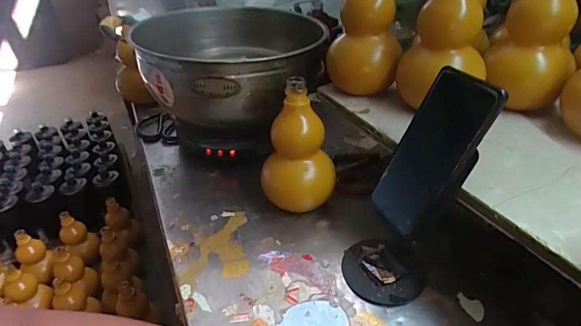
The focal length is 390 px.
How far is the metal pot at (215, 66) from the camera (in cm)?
64.2
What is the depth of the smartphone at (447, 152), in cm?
39.4
